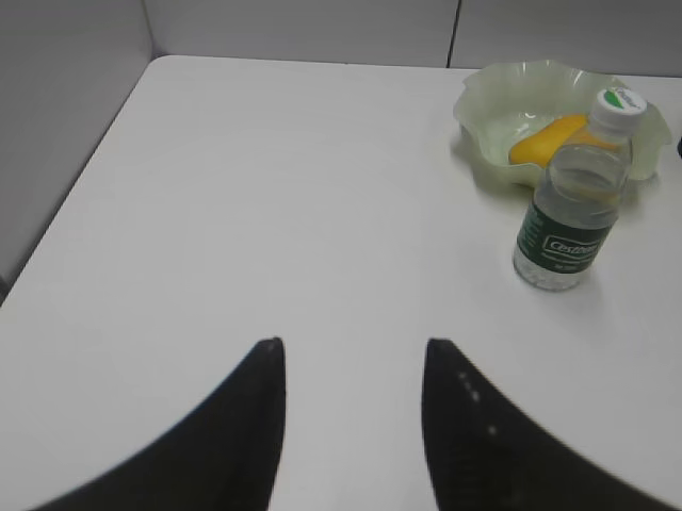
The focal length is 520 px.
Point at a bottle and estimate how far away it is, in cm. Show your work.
Location: (571, 215)
Edges: (537, 286), (630, 90)
Size in pixels = sqrt((630 - 537)^2 + (286 - 90)^2) = 217 px
Real size: about 16.9 cm
Depth = focal length * real size / size in pixels = 520 * 16.9 / 217 = 40.5 cm
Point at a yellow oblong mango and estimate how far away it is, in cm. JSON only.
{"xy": [538, 148], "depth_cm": 51.3}
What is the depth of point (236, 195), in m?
0.52
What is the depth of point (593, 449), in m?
0.35
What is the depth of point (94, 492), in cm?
6.4
